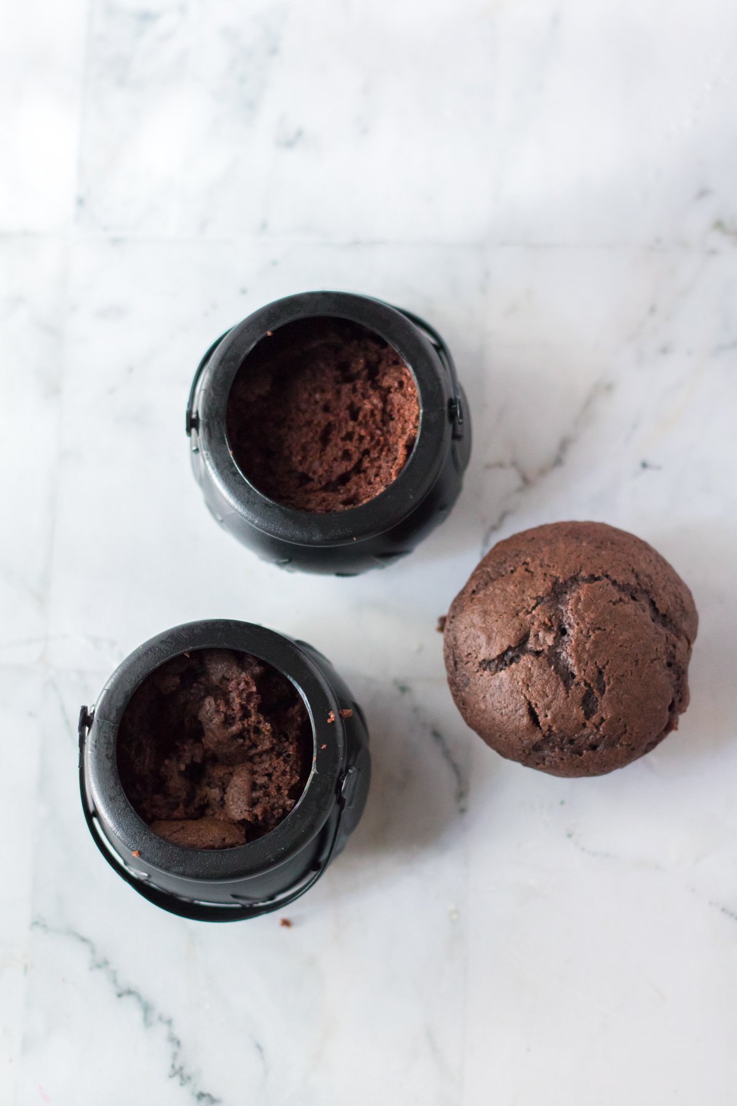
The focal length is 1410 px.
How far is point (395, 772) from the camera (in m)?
0.423
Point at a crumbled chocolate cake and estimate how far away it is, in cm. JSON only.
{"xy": [572, 648], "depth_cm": 37.0}
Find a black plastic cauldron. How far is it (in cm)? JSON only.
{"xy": [254, 859], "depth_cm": 35.9}
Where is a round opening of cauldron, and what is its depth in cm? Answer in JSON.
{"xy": [214, 748], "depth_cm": 37.9}
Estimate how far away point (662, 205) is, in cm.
44.2
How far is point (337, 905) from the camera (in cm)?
41.8
